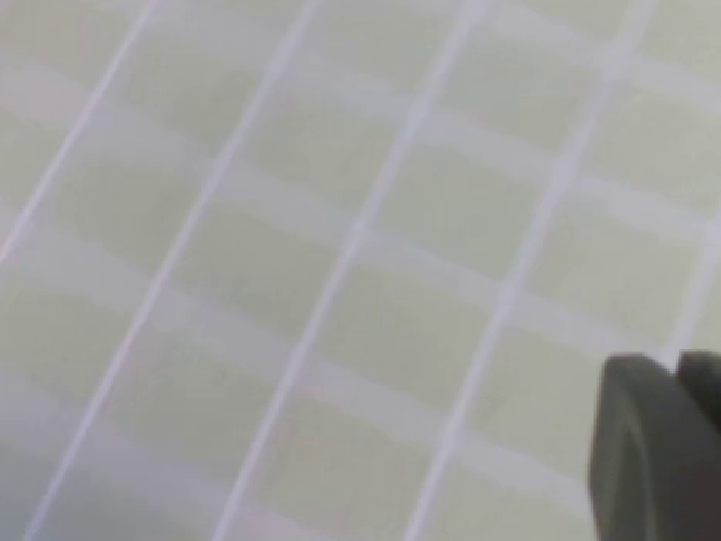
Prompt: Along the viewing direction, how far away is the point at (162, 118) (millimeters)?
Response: 305 mm

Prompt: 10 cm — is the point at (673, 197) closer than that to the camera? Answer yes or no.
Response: No

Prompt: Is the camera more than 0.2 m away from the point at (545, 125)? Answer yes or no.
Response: Yes

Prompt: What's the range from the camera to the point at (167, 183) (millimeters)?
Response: 300 mm

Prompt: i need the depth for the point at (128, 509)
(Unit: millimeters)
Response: 269 mm

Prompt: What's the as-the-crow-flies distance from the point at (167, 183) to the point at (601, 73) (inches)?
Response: 5.8 in

